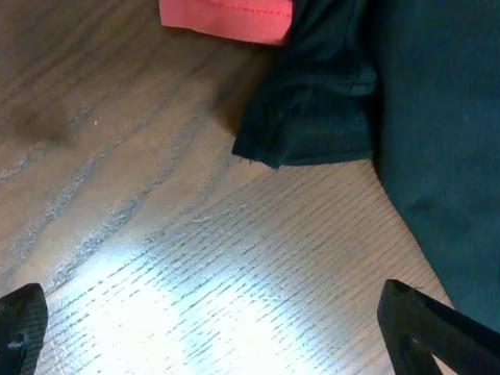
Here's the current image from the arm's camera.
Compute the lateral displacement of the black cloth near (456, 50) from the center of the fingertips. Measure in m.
Probably 0.106 m right.

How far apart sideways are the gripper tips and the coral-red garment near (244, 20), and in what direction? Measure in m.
0.014 m right.

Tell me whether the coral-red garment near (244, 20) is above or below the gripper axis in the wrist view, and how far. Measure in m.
About 0.076 m up.

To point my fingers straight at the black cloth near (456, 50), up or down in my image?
Up, as the camera sees it.

